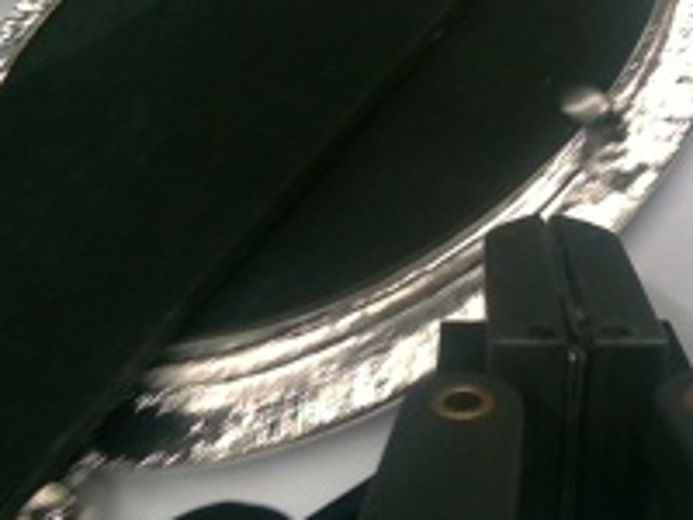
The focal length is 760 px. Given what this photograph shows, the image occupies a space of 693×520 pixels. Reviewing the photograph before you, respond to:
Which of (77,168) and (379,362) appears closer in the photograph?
(379,362)

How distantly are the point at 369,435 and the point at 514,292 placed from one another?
2.8 cm

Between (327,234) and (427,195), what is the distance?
0.049 ft

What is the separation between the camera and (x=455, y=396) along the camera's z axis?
0.223ft

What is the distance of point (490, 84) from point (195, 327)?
59mm

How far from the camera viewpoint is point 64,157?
0.132 meters

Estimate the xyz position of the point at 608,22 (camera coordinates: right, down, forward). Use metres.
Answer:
(0.044, -0.040, 0.120)

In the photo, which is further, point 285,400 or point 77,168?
point 77,168

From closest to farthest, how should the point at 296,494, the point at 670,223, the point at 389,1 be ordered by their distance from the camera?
the point at 296,494 → the point at 670,223 → the point at 389,1

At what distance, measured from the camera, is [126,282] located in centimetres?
10.7

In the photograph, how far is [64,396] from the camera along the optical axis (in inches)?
3.92

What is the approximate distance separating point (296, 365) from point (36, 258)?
0.137 ft

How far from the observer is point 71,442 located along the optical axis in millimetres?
97

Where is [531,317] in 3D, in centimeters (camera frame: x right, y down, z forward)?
(1.8, 0.6, 7.3)

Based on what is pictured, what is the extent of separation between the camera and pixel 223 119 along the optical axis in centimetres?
12.9

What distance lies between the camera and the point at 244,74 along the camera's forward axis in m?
0.136

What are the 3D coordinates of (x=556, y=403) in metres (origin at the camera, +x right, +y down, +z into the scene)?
(0.020, 0.014, 0.070)

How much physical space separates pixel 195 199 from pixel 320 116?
0.023m

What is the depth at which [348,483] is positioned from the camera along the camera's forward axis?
92mm

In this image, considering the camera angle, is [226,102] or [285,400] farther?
[226,102]

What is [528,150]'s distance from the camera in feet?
0.355

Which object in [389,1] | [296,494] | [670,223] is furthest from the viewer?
[389,1]

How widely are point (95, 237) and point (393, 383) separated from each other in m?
0.049
